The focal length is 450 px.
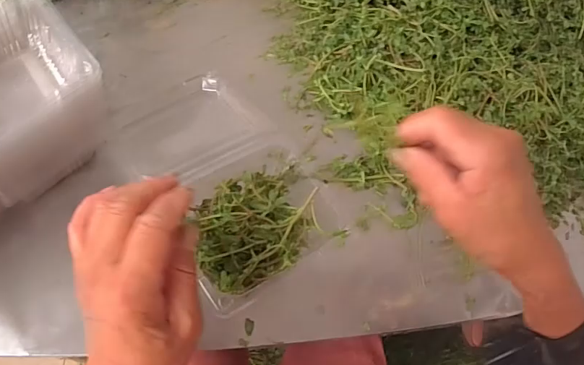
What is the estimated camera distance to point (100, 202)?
0.245m

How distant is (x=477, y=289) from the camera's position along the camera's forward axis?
402mm

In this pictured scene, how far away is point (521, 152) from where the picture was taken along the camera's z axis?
0.798 feet

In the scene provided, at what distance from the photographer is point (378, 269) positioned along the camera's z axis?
392 mm

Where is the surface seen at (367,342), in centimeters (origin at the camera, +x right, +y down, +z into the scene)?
(9.1, 19.1, 50.3)

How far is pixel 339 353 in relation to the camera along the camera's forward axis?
1.641 feet

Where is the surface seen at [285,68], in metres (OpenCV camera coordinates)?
(-0.007, -0.128, 0.490)

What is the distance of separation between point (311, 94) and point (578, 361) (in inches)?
14.34

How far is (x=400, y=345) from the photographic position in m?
1.040

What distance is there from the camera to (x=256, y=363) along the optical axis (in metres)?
1.056

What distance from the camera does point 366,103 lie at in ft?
1.523

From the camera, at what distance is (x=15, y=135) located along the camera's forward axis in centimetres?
26.3

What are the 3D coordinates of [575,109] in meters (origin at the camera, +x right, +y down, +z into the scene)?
(0.379, -0.112, 0.507)
